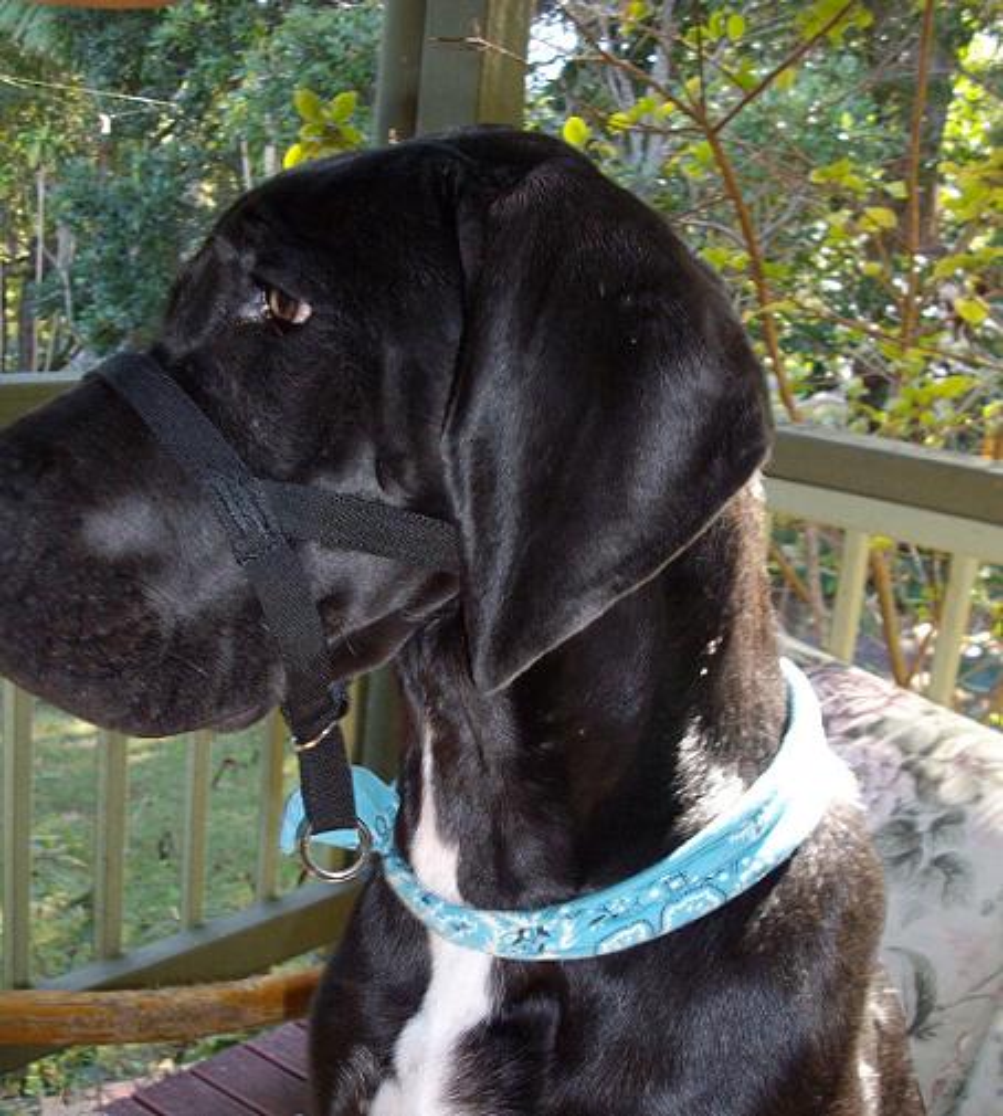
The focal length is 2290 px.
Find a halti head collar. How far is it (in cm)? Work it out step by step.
Position in the image: (283, 575)
Endpoints: (151, 359), (363, 862)
Span in pixels = sqrt((363 - 151)**2 + (862 - 359)**2) = 546 px
Physical span ~ 23.0 cm
Depth = focal length * physical span / span in pixels = 2290 * 23.0 / 546 = 96.5 cm
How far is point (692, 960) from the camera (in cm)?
98.8
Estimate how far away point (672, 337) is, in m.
0.896
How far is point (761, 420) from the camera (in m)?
0.906
